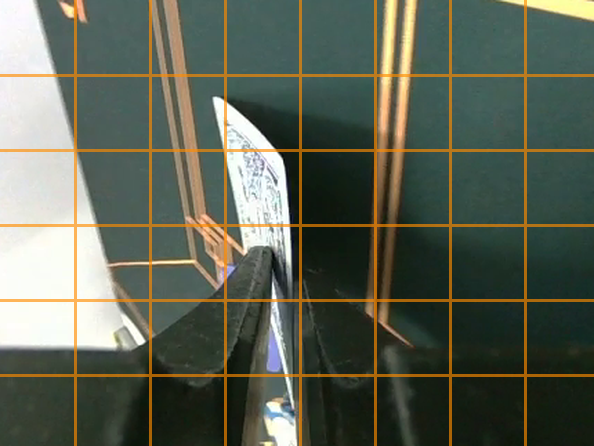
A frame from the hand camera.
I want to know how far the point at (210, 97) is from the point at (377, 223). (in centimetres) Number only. 8.5
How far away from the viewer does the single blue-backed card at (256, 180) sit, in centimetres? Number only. 15.9
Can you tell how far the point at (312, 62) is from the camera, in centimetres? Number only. 13.1
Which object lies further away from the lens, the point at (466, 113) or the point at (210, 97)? point at (210, 97)
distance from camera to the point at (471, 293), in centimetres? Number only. 11.7
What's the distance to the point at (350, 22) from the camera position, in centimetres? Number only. 11.5
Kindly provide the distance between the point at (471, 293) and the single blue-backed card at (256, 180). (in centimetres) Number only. 7.0
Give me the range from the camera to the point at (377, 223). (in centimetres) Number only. 13.5
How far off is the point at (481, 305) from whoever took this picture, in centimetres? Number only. 11.6
